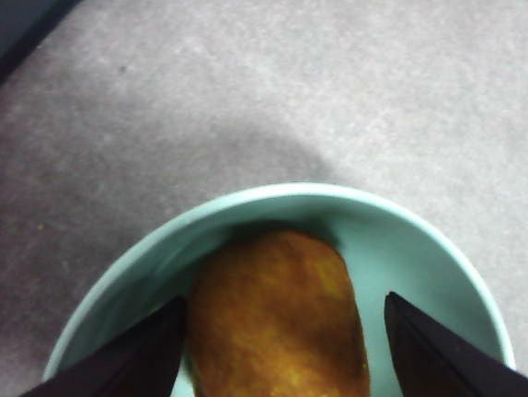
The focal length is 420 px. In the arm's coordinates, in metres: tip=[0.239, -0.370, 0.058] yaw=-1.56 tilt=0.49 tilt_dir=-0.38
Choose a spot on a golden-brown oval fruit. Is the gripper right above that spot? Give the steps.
Golden-brown oval fruit: pixel (275, 330)
Going straight down, the gripper lands at: (290, 306)
Offset right in the image ≈ -0.008 m
Offset up in the image ≈ -0.003 m
Image right, in the arm's axes = (cos(yaw), sin(yaw)) = (cos(-1.56), sin(-1.56)) = (0.011, -1.000)
Image up, in the arm's axes = (-sin(yaw), cos(yaw)) = (1.000, 0.011)
Move = offset right * image right + offset up * image up = -0.008 * (0.011, -1.000) + (-0.003) * (1.000, 0.011) = (-0.003, 0.008) m
New position = tip + move = (0.239, -0.370) + (-0.003, 0.008) = (0.236, -0.362) m
Length of the move = sqrt((-0.003)^2 + 0.008^2) = 0.009 m
Lined up (within 0.02 m)? 0.009 < 0.02, so yes
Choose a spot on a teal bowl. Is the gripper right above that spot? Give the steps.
Teal bowl: pixel (392, 251)
Going straight down, the gripper lands at: (290, 306)
Offset right in the image ≈ 0.031 m
Offset up in the image ≈ 0.016 m
Image right, in the arm's axes = (cos(yaw), sin(yaw)) = (cos(-1.56), sin(-1.56)) = (0.011, -1.000)
Image up, in the arm's axes = (-sin(yaw), cos(yaw)) = (1.000, 0.011)
Move = offset right * image right + offset up * image up = 0.031 * (0.011, -1.000) + 0.016 * (1.000, 0.011) = (0.016, -0.031) m
New position = tip + move = (0.239, -0.370) + (0.016, -0.031) = (0.255, -0.401) m
Length of the move = sqrt(0.016^2 + (-0.031)^2) = 0.035 m
Lined up (within 0.02 m)? 0.035 >= 0.02, so no
